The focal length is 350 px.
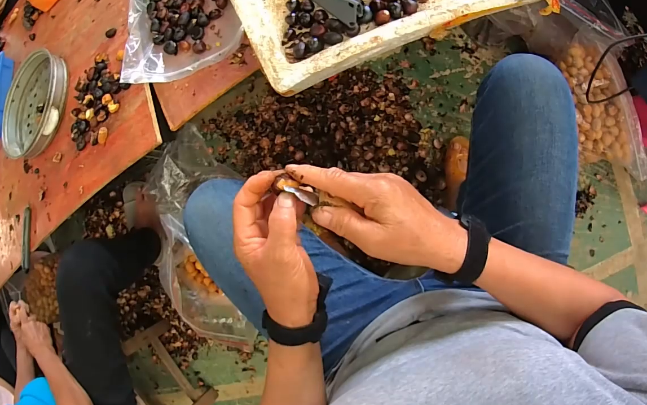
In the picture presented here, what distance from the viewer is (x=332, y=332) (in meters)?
0.436

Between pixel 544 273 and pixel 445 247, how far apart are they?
0.370 feet

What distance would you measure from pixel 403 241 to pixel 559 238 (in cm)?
24.2

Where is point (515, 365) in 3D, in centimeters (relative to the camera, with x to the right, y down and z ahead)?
(13.8, 11.5, 20.1)

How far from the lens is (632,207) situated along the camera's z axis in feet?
2.229

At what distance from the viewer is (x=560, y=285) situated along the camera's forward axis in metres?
0.273

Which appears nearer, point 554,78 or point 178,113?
point 554,78

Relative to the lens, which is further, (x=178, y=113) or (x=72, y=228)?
(x=72, y=228)

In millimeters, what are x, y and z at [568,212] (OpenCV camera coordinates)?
(301, 4, 351)

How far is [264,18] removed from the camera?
17.88 inches

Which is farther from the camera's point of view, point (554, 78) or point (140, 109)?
point (140, 109)

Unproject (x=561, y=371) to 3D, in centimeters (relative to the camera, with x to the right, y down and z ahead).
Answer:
(16.8, 11.6, 18.1)

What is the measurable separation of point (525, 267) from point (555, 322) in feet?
0.239

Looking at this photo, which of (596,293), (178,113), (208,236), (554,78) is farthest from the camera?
(178,113)

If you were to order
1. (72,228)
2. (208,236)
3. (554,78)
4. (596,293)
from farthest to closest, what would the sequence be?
(72,228), (208,236), (554,78), (596,293)

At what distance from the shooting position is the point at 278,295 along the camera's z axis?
0.298 metres

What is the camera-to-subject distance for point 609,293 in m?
0.263

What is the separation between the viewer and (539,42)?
0.587 metres

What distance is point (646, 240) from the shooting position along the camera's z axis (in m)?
0.667

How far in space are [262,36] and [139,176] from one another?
668mm

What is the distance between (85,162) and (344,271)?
0.495m

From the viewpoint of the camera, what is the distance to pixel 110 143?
19.75 inches

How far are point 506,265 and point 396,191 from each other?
123mm
